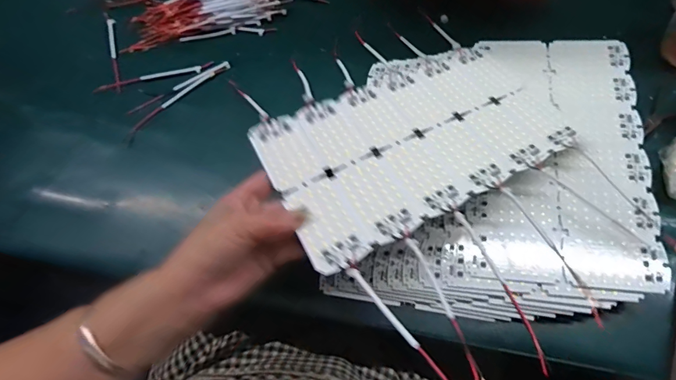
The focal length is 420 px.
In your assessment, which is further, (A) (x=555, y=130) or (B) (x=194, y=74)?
(B) (x=194, y=74)

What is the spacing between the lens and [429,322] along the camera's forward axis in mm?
401

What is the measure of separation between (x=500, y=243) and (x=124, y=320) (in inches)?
12.49

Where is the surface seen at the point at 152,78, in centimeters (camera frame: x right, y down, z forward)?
(-23.1, -14.4, 56.1)

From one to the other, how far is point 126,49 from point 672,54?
0.71m

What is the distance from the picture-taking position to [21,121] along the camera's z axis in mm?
594

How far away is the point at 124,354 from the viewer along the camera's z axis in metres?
0.34

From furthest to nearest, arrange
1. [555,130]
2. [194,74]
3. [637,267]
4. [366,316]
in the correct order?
1. [194,74]
2. [366,316]
3. [555,130]
4. [637,267]

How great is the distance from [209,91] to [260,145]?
173 millimetres

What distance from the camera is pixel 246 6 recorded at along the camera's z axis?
584mm

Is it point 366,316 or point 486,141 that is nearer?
point 486,141

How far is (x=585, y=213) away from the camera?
0.38 m

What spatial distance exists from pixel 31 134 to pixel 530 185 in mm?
612

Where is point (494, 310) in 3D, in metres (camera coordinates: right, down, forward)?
(0.148, 0.113, 0.382)

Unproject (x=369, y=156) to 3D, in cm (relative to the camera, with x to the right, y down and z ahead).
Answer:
(3.3, -3.3, 40.1)

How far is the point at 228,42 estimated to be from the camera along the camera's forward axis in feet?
1.91

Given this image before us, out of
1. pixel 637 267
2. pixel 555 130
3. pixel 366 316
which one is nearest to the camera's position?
pixel 637 267

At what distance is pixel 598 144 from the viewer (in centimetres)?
40.2

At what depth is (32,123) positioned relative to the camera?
1.931ft

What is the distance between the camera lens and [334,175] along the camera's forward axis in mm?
393

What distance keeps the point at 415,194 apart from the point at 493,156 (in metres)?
0.09

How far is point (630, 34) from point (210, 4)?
58.3 centimetres

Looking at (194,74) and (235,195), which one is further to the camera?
(194,74)
